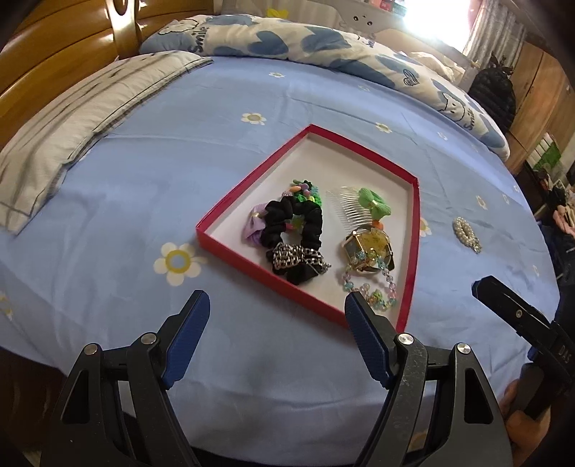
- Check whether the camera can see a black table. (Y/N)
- N
- I need to know: is the gold hair clip over 400 millimetres from the camera? (Y/N)
(Use 'N/A' if it's out of view.)
- N
- i need the depth for the point at (x=192, y=398)
Report lengths in mm. Reply in plain English.
- It's 133 millimetres away.
- Do you see a black scrunchie anywhere? (Y/N)
- Y
- Locate the shallow red tray and estimate the distance from the camera (mm). (Use 'N/A' if it's out of view.)
- (x=230, y=200), 229 millimetres
- Can you tell how far the point at (x=375, y=184) is from the camera (mm)? Reply in plain English.
- 322 millimetres, roughly.
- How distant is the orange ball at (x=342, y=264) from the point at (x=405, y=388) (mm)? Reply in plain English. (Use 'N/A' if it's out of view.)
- N/A
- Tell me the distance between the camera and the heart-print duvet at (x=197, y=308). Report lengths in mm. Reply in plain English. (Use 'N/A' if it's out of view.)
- N/A
